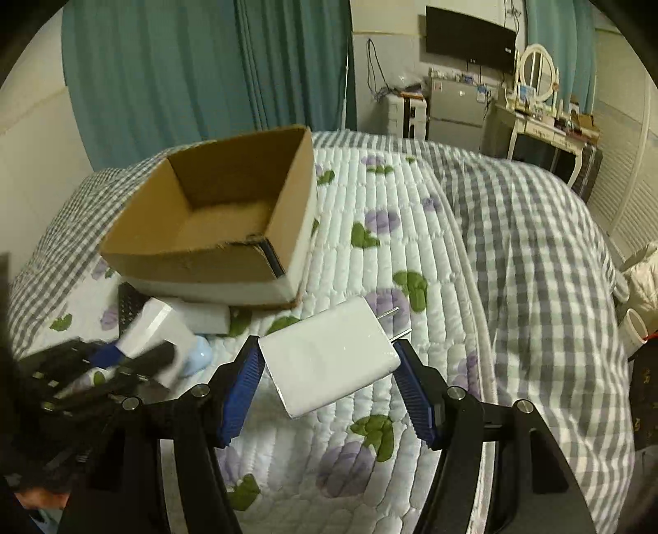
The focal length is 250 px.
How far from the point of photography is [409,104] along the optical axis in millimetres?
1268

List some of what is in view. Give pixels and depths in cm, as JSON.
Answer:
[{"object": "larger flat white charger", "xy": [329, 355], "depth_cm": 10.2}, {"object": "white flat box", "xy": [205, 316], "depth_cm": 22.8}, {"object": "checked blanket", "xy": [534, 246], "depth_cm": 16.8}]

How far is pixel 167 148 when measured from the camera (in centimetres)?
108.1

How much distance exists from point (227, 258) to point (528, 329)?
8.94 inches

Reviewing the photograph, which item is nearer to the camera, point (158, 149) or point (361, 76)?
point (158, 149)

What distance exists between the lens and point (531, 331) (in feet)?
0.435

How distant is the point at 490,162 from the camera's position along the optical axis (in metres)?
0.296

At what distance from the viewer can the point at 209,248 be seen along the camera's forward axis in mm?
172

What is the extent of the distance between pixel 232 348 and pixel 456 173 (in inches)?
14.39

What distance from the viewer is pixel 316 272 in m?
0.268

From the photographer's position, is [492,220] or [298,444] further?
[492,220]

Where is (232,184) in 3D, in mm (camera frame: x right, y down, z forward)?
(-138, -133, 332)

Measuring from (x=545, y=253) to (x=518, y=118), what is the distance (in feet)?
5.641

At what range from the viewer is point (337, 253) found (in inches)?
10.98

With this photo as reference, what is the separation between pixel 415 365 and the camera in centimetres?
8.8

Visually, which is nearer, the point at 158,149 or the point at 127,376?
the point at 127,376

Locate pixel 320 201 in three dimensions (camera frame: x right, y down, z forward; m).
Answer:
(-0.011, -0.104, 0.343)

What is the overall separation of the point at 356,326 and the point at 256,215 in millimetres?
276
